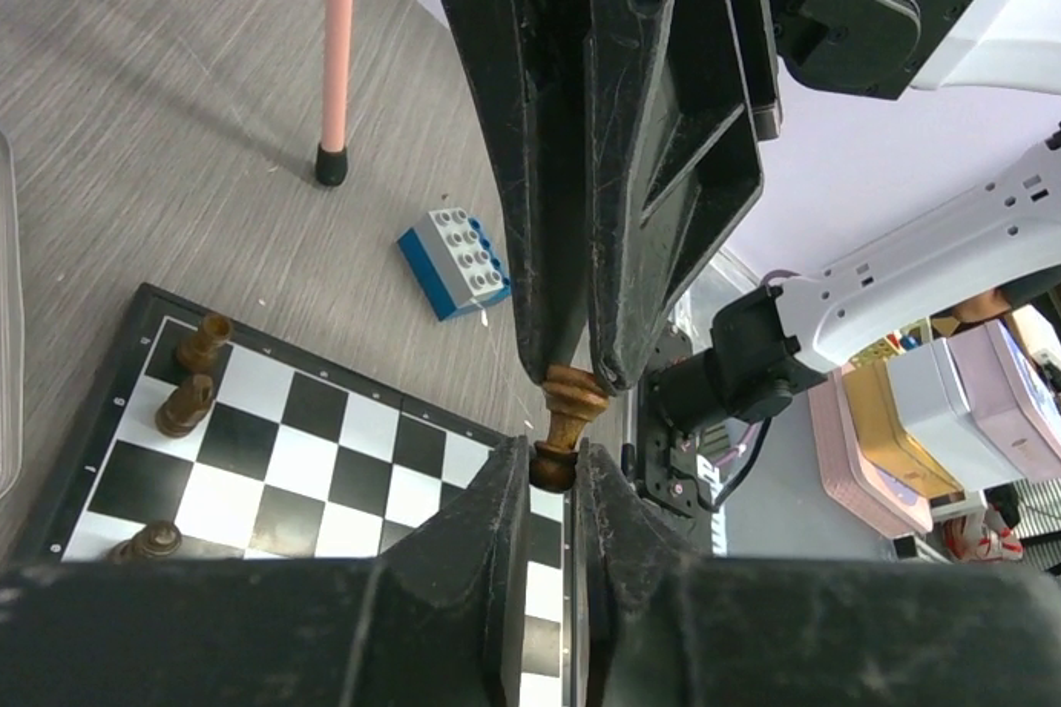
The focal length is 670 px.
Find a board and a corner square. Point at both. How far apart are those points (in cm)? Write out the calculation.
Board: pixel (322, 460), depth: about 33.5 cm
Corner square: pixel (141, 474), depth: about 27.5 cm
Difference in the image plane: about 5.5 cm
Depth difference = 33.5 - 27.5 = 6.0 cm
Total distance = sqrt(difference in the image plane^2 + depth difference^2) = sqrt(5.5^2 + 6.0^2) = 8.1 cm
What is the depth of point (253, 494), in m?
0.304
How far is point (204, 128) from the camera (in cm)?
38.4
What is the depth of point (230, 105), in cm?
40.2
